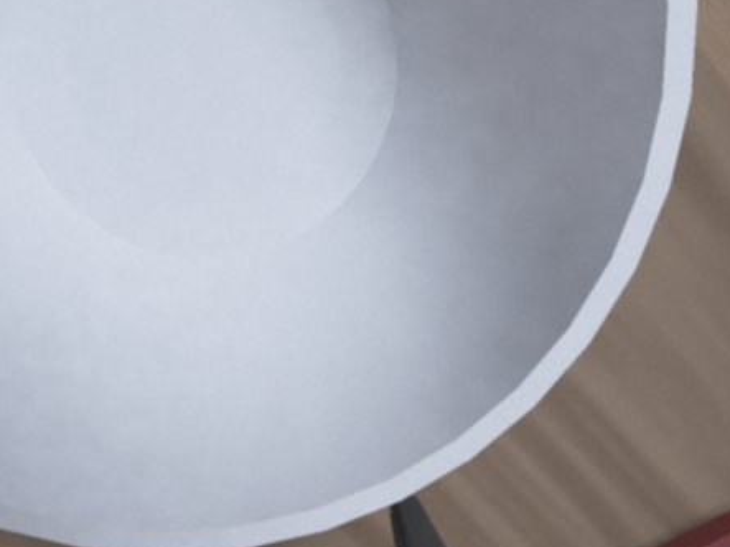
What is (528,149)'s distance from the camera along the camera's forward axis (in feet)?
0.330

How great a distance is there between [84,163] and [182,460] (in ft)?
0.157

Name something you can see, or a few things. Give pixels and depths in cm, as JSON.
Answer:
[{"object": "bowl", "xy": [193, 137], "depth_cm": 11.4}]

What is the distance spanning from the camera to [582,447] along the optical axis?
5.51 inches

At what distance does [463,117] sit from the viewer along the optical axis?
0.355 feet

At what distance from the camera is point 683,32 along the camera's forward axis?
0.077m

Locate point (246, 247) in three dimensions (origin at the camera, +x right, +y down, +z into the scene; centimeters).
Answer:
(-1.9, -0.4, 11.9)

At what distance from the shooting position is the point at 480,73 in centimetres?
10.5

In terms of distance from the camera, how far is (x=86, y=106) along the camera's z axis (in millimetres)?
111

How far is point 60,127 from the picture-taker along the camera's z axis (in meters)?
0.111

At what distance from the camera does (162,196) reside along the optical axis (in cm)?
11.6

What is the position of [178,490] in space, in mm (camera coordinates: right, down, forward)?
(-23, 27, 93)
